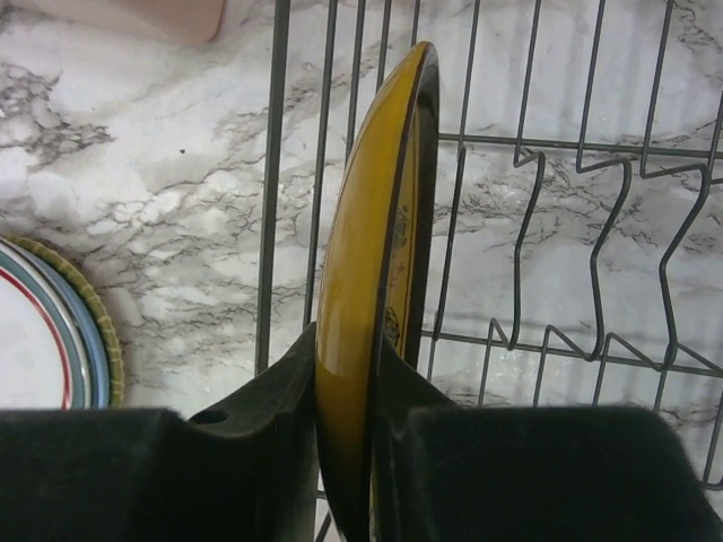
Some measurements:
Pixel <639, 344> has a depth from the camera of 25 centimeters.
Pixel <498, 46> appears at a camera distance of 25 centimeters.
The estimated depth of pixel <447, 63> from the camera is 25 centimeters.
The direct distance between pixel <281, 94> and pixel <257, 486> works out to 26 centimeters.
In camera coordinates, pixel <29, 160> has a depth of 31 centimeters.
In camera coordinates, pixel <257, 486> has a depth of 5 centimeters.
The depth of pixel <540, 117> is 25 centimeters.
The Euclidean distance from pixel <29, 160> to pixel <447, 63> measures 29 centimeters.
